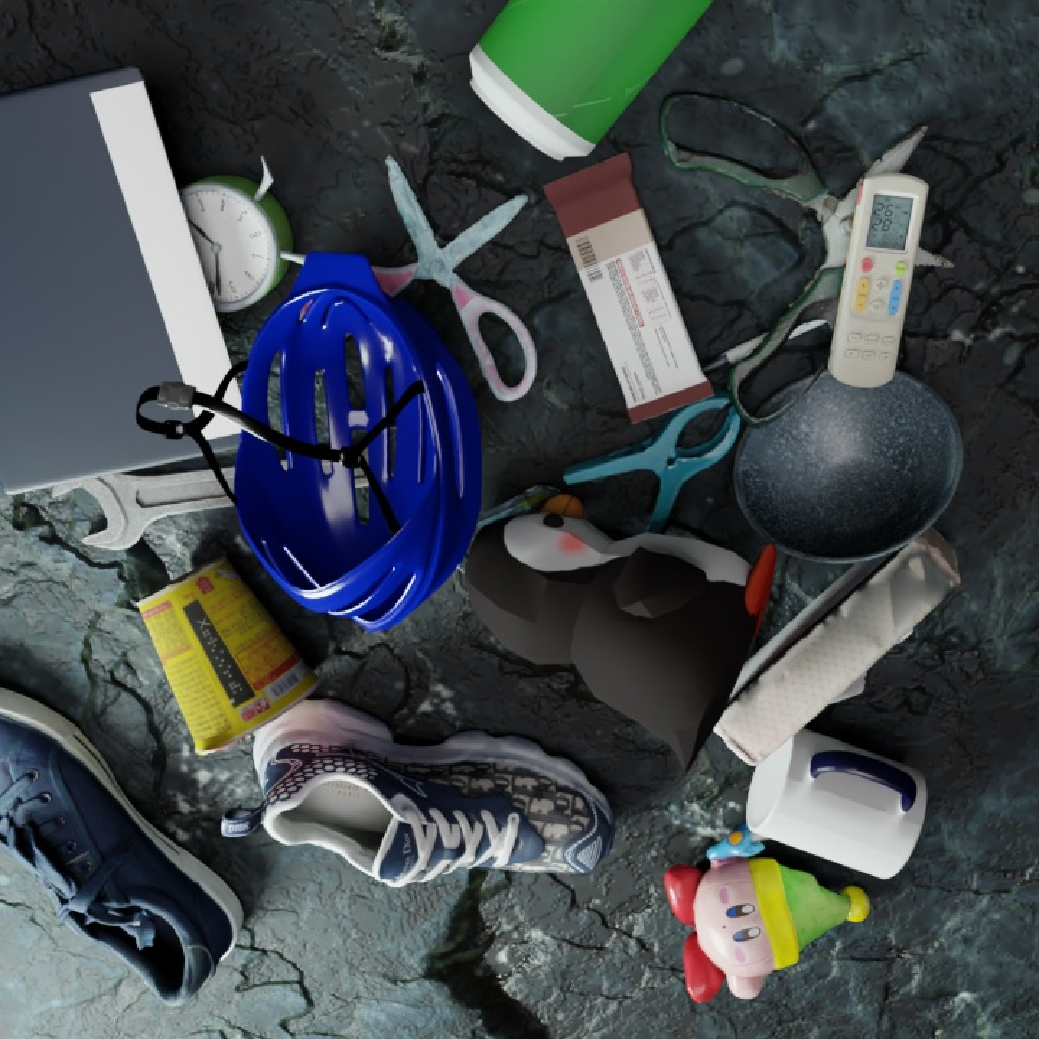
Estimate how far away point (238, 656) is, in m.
0.87
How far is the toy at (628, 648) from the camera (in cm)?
82.3
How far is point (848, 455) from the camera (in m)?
0.80
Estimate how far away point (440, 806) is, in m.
0.87
